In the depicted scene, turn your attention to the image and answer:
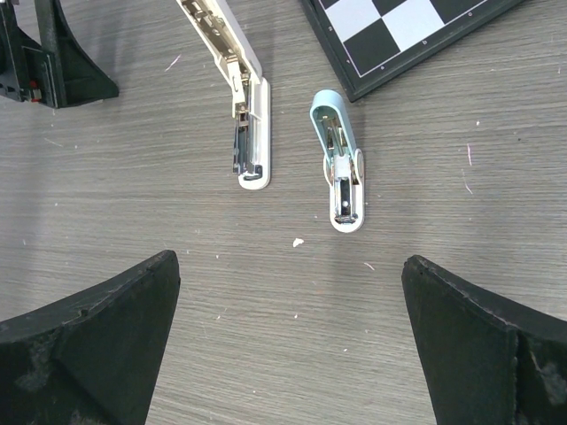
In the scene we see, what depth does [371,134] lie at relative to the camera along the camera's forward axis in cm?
31.5

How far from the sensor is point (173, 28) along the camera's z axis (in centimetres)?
41.9

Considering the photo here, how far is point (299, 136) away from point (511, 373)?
289 millimetres

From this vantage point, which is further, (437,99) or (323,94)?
(437,99)

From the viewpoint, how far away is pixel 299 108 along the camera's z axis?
1.133 ft

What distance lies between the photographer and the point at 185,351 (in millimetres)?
367

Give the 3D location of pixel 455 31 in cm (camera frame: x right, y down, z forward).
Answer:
(12.6, -13.3, 27.5)

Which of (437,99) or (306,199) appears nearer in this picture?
(437,99)

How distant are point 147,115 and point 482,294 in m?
0.399

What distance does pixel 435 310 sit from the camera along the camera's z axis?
0.112 metres

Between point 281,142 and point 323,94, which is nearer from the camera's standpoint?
point 323,94

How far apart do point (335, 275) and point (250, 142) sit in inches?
5.34

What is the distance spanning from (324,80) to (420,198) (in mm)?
135

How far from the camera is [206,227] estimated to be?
37.3cm

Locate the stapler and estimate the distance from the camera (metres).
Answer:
[248,124], 0.335 metres

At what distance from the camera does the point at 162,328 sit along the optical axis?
13.3cm

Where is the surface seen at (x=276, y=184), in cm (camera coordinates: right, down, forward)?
(-0.6, -2.5, 34.6)

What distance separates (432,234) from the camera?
28.7 centimetres
